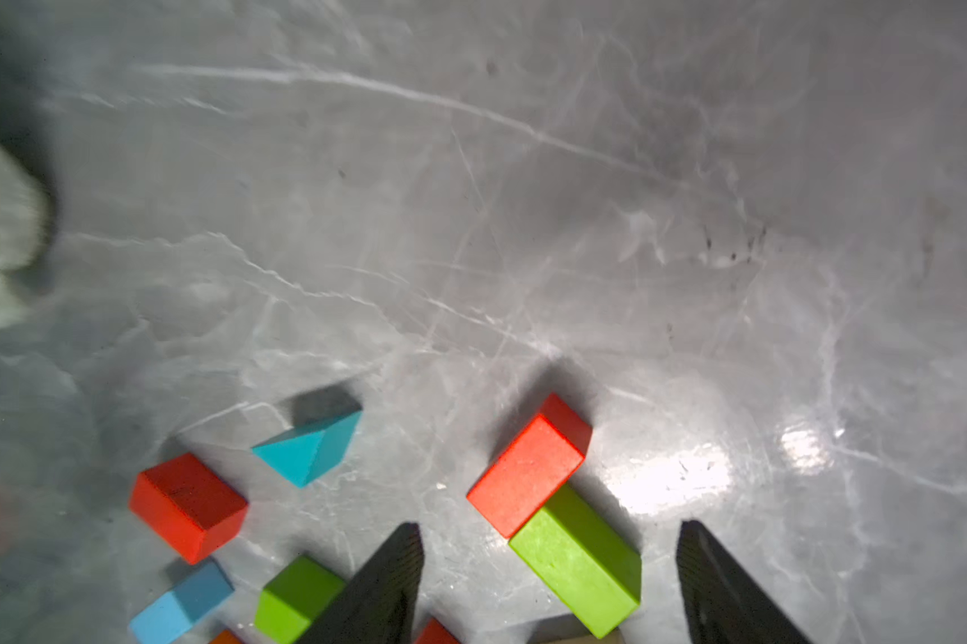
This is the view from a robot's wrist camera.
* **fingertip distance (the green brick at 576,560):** 4.1 inches
